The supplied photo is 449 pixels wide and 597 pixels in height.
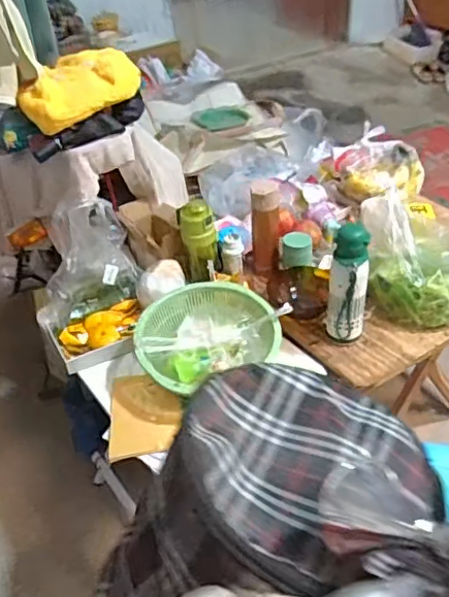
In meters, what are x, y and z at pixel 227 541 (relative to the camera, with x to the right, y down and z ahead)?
(0.002, 0.171, 0.410)

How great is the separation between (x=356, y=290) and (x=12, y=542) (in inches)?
41.32

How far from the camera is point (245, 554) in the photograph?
408mm

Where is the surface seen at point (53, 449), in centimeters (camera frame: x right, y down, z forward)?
(-47.6, 41.9, 161.6)

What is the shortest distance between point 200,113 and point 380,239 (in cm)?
102.6

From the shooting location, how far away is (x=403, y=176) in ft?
5.014

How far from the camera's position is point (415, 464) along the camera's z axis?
1.644 feet

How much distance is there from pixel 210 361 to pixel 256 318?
0.135m

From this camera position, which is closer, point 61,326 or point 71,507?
point 61,326

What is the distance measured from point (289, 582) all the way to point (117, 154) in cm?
99.3

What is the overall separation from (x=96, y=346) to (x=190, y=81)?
1.856m

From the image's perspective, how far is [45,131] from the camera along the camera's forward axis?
1159 millimetres

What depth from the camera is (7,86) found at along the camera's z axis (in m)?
1.163

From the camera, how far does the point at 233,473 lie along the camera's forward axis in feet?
1.538

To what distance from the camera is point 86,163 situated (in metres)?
1.210

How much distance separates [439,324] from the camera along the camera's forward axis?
3.909 feet

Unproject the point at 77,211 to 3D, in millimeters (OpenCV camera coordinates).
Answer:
(-296, -175, 1183)

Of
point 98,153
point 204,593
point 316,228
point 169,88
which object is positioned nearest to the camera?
point 204,593

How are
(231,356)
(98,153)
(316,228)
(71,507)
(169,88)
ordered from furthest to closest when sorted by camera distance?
(169,88), (71,507), (316,228), (98,153), (231,356)

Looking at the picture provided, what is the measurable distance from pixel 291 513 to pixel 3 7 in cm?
105.1

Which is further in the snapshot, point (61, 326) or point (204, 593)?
point (61, 326)

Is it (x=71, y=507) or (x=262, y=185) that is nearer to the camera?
(x=262, y=185)

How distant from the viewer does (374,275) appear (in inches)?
48.74
